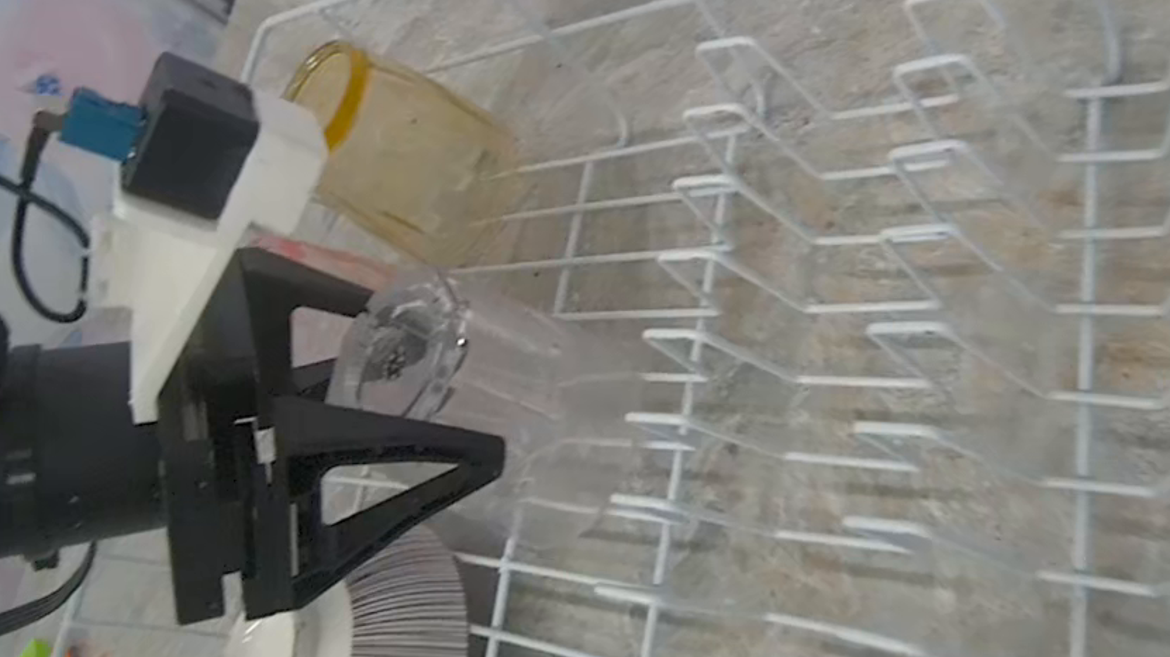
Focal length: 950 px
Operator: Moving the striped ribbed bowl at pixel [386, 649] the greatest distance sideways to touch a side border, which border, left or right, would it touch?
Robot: Right.
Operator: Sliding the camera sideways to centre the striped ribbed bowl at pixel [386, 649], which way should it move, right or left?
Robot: Left.
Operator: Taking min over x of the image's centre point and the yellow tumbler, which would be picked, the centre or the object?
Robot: The object.
